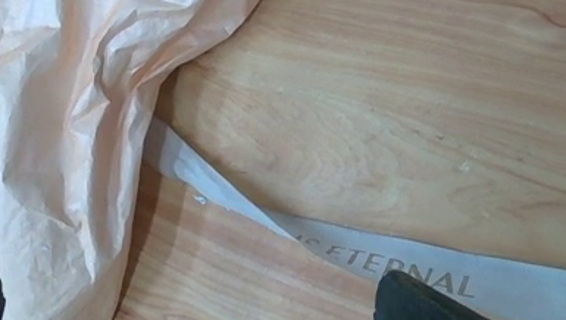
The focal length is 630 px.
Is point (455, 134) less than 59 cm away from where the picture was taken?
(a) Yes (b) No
a
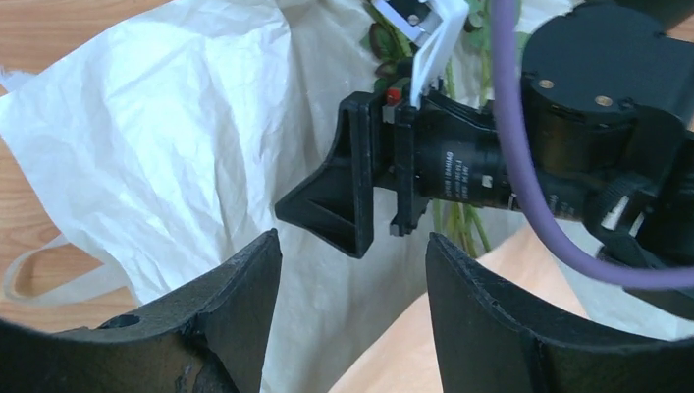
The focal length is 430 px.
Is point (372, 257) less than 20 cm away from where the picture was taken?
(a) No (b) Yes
a
